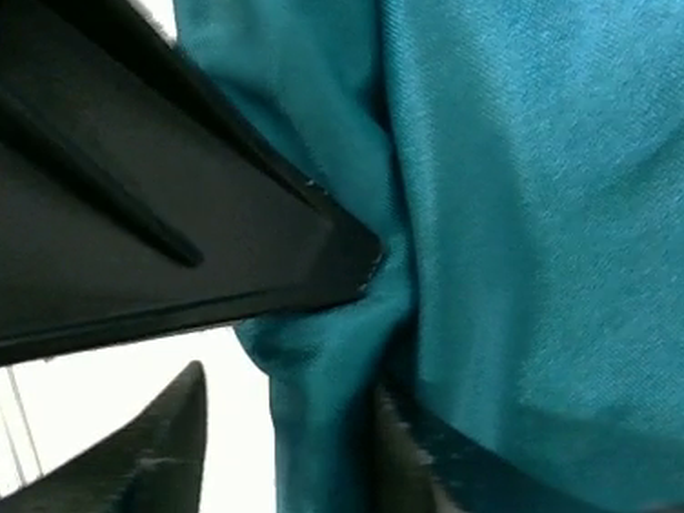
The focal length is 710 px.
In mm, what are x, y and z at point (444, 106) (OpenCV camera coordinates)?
(17, -26, 125)

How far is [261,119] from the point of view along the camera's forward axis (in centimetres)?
13.4

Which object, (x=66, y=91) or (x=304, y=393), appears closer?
(x=66, y=91)

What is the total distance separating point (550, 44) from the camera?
115mm

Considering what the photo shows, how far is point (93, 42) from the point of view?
4.27 inches

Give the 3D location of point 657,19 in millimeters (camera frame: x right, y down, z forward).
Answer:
(45, -34, 105)

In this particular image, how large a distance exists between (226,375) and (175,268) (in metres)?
0.079

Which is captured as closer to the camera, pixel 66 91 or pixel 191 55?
pixel 66 91

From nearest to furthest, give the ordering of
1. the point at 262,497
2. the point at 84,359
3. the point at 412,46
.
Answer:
the point at 412,46 < the point at 262,497 < the point at 84,359

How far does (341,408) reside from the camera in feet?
0.444

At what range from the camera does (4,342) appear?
0.091 meters

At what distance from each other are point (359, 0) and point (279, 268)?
0.159ft

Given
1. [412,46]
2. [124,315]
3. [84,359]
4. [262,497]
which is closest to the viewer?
[124,315]

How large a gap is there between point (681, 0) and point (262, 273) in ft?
0.240

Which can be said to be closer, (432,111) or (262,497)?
(432,111)

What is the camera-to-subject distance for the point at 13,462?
0.278 meters

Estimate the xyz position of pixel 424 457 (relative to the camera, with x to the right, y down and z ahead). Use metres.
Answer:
(0.011, 0.028, 0.099)

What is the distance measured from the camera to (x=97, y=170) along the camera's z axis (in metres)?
0.103

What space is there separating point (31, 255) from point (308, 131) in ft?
0.180

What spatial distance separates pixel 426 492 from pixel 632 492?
0.160ft

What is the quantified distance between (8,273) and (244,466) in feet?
0.353

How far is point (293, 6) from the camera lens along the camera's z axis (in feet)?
0.399

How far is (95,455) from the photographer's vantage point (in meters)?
0.098
